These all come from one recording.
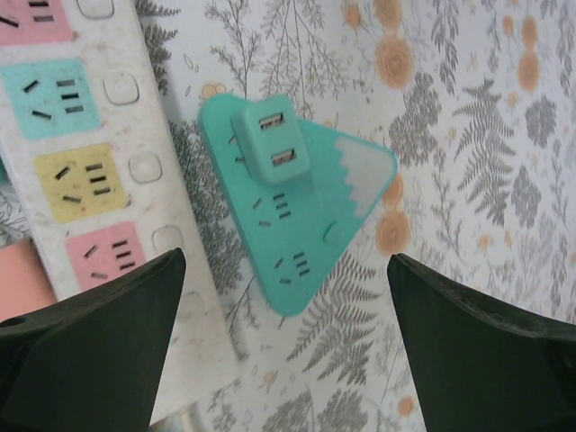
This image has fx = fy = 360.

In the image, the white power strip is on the left.
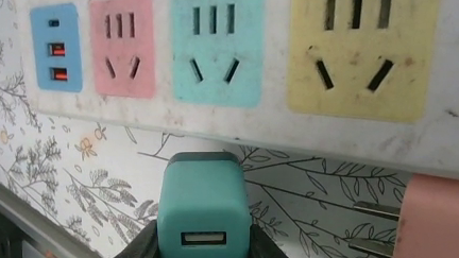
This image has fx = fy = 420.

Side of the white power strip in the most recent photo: right.
